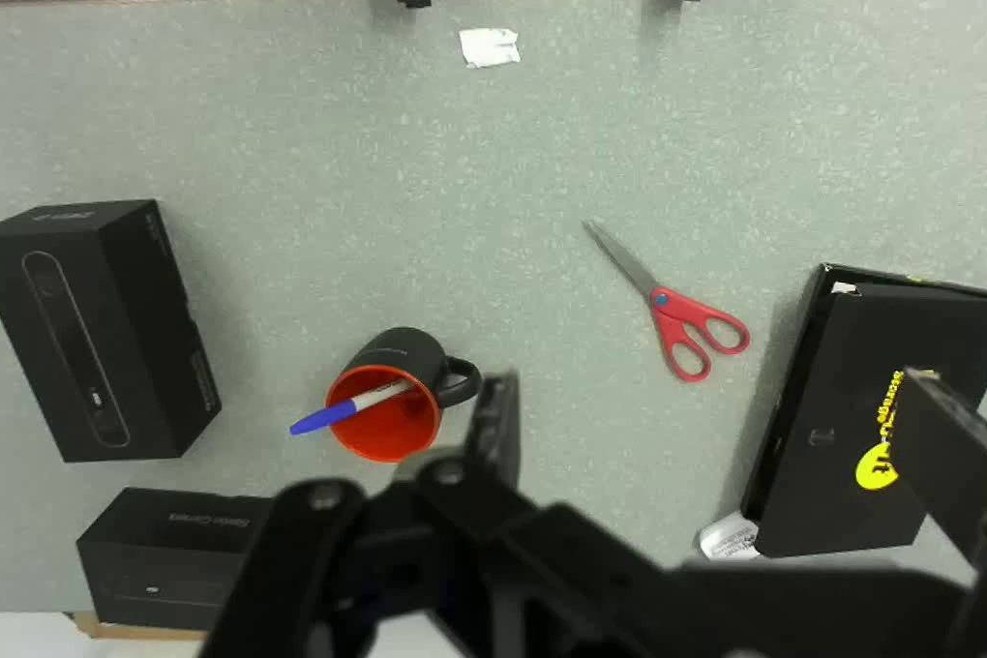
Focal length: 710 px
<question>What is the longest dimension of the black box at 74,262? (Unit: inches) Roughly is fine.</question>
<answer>8</answer>
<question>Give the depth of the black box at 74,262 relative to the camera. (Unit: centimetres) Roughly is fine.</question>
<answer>52</answer>
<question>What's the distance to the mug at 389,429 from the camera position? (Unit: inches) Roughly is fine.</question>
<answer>23</answer>
